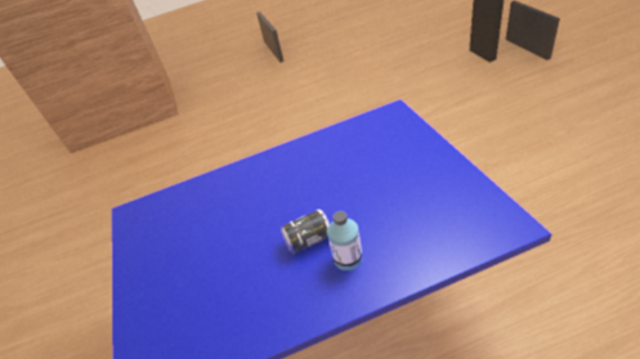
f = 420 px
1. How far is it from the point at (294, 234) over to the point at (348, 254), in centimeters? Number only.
14.2
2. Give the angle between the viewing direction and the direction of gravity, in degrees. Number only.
49
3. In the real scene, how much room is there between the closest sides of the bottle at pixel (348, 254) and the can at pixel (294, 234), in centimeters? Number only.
3.0
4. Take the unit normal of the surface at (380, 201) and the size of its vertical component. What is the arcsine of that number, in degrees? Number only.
90
